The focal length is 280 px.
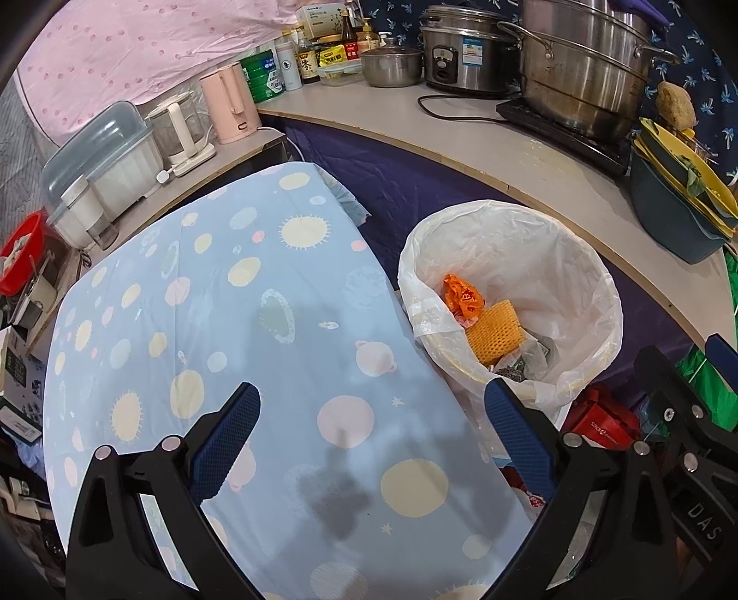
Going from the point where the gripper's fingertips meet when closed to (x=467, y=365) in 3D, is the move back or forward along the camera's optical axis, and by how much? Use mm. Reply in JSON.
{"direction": "forward", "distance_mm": 81}

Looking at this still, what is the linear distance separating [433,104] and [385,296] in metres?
0.510

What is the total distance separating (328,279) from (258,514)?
250mm

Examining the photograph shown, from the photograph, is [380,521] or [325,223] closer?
[380,521]

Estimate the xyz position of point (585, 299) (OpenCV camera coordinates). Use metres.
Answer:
(0.265, -0.001, 0.276)

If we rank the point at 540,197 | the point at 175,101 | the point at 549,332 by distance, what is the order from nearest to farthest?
1. the point at 540,197
2. the point at 549,332
3. the point at 175,101

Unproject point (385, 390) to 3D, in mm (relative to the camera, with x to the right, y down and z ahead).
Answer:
(13, 79, 239)

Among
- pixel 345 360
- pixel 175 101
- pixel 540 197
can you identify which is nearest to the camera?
pixel 345 360

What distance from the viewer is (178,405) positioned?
0.765ft

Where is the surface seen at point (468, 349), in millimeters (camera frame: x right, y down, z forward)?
(82, 41, 224)

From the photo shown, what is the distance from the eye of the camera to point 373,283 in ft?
0.998

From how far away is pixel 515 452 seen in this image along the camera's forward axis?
3.06 inches

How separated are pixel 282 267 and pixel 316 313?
0.081m

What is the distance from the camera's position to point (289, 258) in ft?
1.083

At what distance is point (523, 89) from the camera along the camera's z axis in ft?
1.270

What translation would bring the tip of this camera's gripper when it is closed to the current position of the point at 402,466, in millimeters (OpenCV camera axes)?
(27, 99, 70)

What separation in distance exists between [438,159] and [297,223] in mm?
232

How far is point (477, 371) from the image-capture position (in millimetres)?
207

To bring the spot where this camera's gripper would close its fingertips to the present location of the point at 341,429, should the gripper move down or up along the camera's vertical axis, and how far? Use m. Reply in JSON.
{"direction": "down", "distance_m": 0.074}

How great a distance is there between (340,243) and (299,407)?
0.651 ft

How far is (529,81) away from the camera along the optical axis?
348 mm

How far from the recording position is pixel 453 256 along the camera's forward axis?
377 mm

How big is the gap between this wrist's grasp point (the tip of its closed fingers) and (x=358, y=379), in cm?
12.1

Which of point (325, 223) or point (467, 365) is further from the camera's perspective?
point (325, 223)

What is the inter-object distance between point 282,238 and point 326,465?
0.892 feet

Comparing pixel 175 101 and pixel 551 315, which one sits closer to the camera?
pixel 551 315

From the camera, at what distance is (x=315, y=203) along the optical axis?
39.0cm
